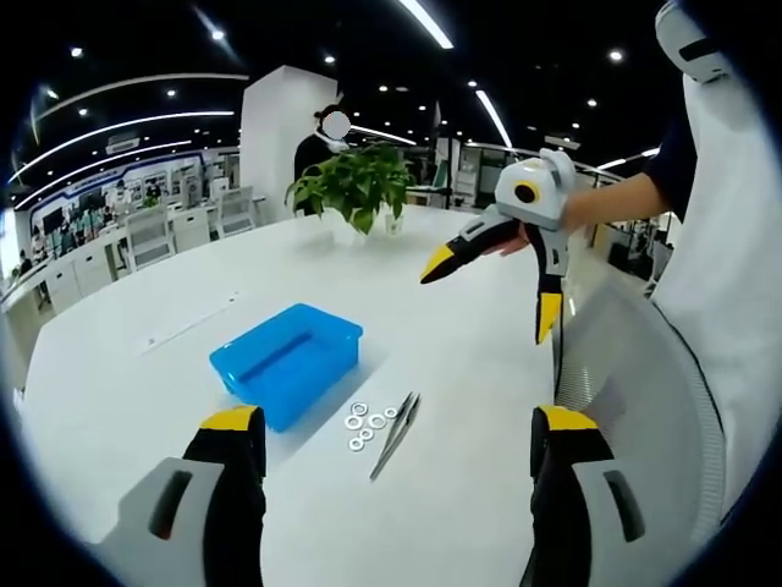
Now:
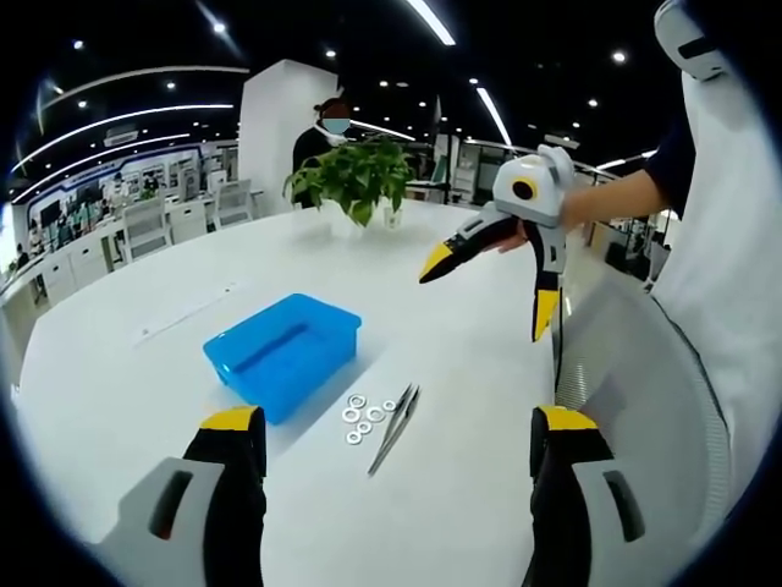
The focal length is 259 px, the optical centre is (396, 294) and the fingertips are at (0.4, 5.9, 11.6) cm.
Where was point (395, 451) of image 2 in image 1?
[396, 457]
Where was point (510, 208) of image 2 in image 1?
[512, 211]
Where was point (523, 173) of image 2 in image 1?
[525, 176]
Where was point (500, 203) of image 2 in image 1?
[502, 206]
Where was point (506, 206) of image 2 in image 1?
[508, 209]
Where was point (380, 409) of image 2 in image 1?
[382, 416]
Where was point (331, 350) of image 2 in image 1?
[334, 358]
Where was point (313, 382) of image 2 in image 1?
[316, 390]
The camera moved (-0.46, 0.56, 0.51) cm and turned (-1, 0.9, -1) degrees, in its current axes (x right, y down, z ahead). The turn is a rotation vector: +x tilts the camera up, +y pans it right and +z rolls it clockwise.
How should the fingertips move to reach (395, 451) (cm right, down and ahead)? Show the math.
Match in image 1: (396, 457)
Lens distortion: too large to triangulate
Estimated depth: about 20.8 cm
Right of the camera: about -0.1 cm
Down from the camera: about 14.6 cm
From the fingertips = (right, down, depth) - fingertips = (-0.1, 14.6, 20.8) - (0.4, 5.9, 11.6) = (-0.5, 8.7, 9.2) cm
Between the fingers? no
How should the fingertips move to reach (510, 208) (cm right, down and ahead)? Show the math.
Match in image 1: (512, 211)
Lens distortion: too large to triangulate
Estimated depth: about 25.4 cm
Right of the camera: about 12.5 cm
Down from the camera: about -9.4 cm
From the fingertips = (right, down, depth) - fingertips = (12.5, -9.4, 25.4) - (0.4, 5.9, 11.6) = (12.1, -15.3, 13.8) cm
Between the fingers? no
